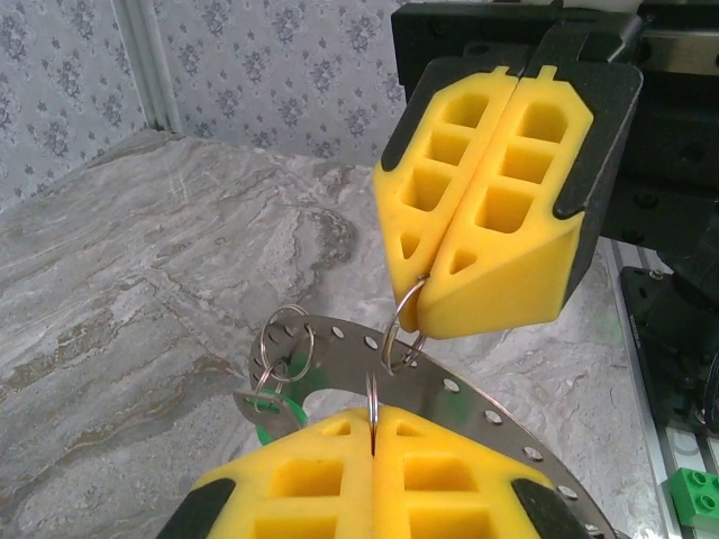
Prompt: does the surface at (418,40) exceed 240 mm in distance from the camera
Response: No.

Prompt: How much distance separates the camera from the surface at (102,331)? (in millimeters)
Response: Somewhere near 399 mm.

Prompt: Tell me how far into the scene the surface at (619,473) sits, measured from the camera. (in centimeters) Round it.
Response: 32 cm or so.

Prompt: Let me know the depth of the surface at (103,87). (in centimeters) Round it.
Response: Maybe 67 cm.

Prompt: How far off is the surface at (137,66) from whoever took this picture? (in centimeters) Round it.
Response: It's 72 cm away.

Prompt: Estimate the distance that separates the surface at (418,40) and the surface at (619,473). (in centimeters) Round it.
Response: The distance is about 33 cm.

